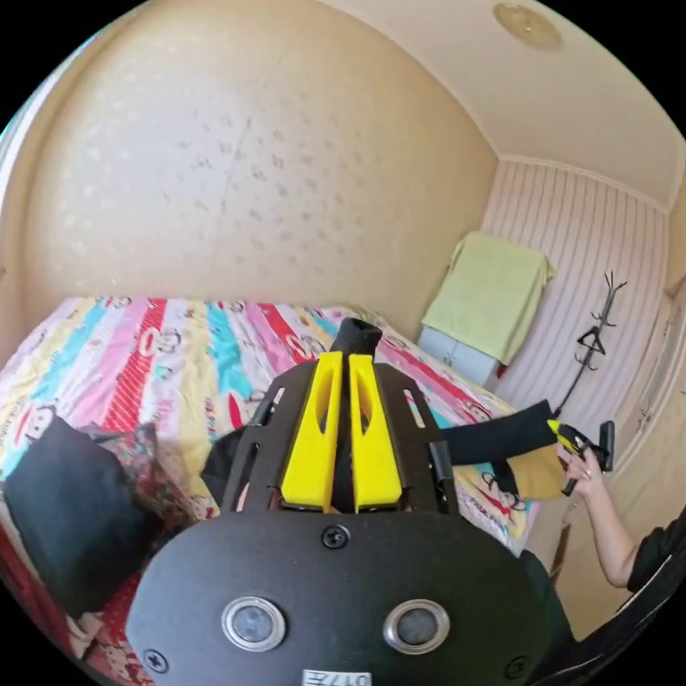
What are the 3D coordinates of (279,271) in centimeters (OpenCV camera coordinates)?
(-42.4, -47.6, 146.2)

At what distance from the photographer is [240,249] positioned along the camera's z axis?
4.163ft

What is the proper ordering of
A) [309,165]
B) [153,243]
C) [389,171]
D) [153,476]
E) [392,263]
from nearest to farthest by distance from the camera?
[153,476] → [153,243] → [309,165] → [389,171] → [392,263]

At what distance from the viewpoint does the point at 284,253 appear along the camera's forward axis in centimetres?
142.6

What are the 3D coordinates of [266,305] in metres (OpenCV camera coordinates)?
(-0.513, -0.258, 1.481)

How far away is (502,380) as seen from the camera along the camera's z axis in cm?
217.3

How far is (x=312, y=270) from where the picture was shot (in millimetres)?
1579

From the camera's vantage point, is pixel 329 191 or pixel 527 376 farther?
pixel 527 376

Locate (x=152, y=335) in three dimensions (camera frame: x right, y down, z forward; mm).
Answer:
(-814, -47, 783)

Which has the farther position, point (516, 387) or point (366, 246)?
point (516, 387)

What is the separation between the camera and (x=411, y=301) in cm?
227.4

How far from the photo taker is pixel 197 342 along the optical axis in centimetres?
85.2

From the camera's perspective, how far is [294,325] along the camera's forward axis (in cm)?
132.6

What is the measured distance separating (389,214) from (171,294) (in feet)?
5.43

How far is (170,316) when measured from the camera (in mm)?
970

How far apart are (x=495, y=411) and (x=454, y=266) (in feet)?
5.96

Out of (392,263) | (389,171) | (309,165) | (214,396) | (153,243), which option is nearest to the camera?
(214,396)

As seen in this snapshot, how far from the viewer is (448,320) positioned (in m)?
2.27

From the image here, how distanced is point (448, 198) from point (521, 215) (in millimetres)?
1035

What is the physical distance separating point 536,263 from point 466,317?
35.65 inches

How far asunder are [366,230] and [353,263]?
0.27 meters

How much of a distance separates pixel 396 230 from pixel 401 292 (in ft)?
1.91

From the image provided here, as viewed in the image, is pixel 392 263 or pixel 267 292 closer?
pixel 267 292
